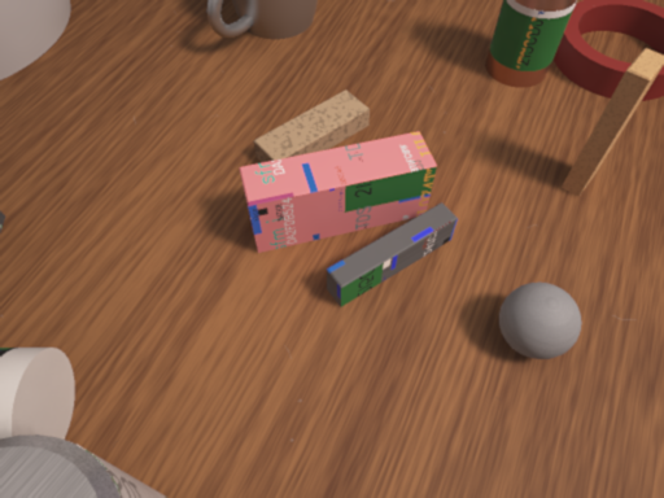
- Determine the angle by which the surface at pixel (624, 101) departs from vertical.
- 0°
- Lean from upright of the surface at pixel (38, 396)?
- 0°
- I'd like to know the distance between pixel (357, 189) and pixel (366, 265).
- 4.3 cm
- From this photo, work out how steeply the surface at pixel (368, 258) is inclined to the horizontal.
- 0°
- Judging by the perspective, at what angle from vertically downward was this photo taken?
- 33°
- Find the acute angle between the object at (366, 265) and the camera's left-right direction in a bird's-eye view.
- 34°
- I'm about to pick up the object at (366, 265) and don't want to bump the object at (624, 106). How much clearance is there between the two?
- 9.0 cm
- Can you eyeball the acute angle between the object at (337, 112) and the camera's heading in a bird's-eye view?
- 51°
